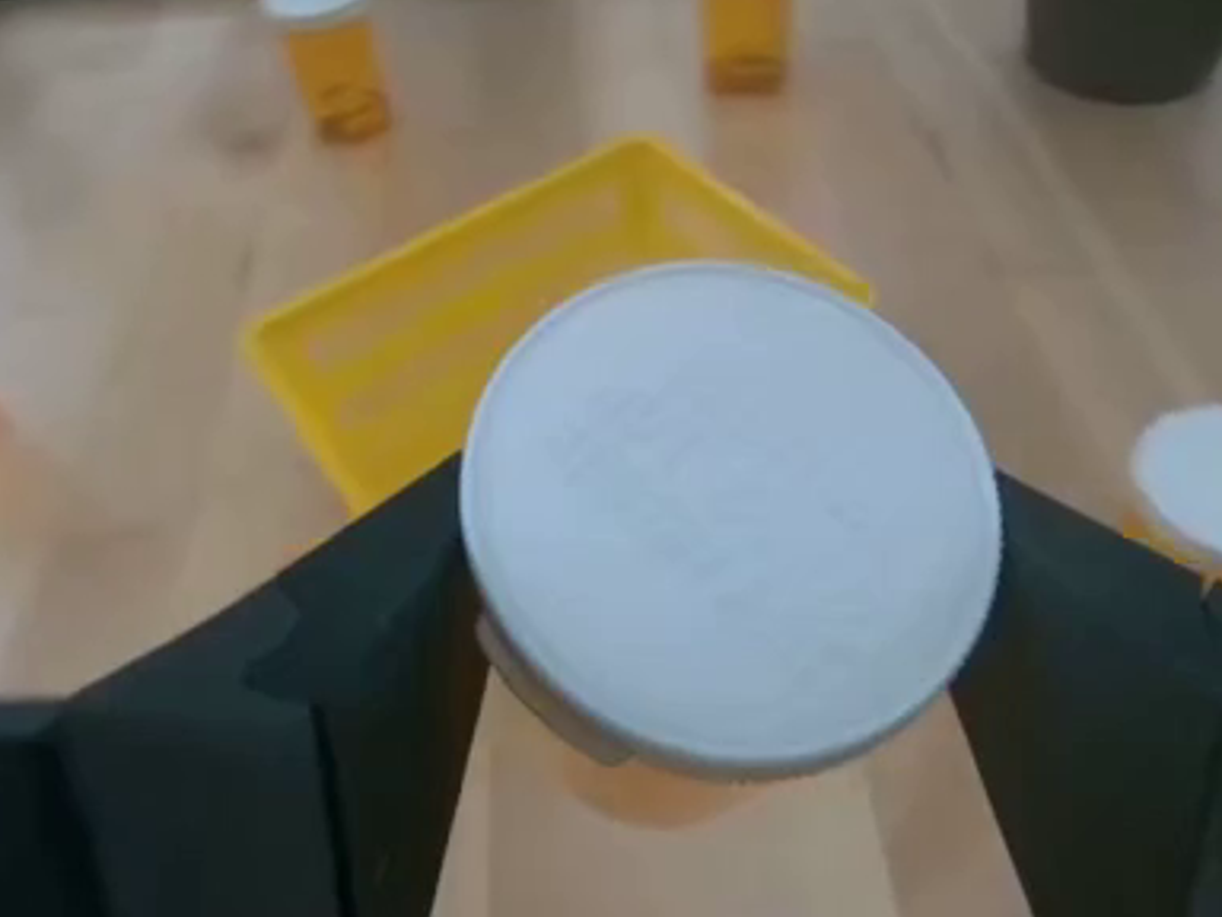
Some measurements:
In reality, the white cap seen at 730,517 is 4.6cm wide.
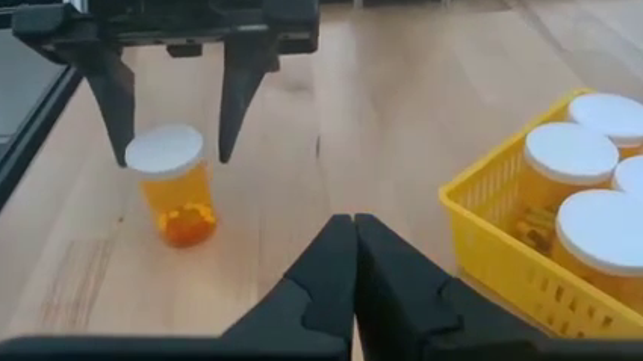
In reality, the pill bottle seen at 164,150 is 3.9cm wide.
